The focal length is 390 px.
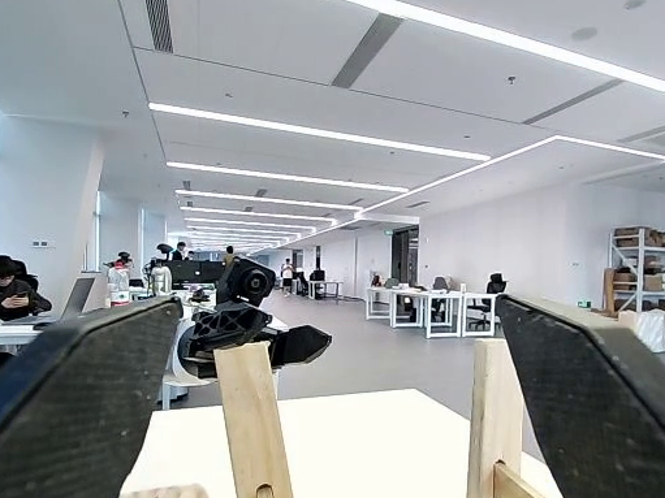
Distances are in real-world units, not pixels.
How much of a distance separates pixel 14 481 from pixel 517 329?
0.287 ft

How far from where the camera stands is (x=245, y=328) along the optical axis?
0.33 metres

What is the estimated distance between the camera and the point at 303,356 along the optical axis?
33.3 centimetres

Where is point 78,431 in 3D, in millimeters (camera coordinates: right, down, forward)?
(-37, 27, 56)

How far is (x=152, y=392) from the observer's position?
0.282 ft

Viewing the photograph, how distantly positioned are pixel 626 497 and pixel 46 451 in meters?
0.08

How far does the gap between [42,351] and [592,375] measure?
0.271 ft

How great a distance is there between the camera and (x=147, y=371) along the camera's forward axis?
0.08 metres

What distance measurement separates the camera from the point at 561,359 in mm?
69

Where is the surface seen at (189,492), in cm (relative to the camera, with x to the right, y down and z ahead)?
(-6.3, 10.6, 16.4)

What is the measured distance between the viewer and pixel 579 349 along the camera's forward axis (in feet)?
0.21

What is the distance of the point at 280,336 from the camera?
341 mm

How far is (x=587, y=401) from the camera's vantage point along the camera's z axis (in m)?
0.06

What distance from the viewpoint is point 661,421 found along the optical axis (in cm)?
5.2

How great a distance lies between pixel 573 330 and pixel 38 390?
0.08 meters

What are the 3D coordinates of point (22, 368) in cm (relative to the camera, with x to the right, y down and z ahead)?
(-4.1, 1.6, 5.1)

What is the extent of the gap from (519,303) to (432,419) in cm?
75.5
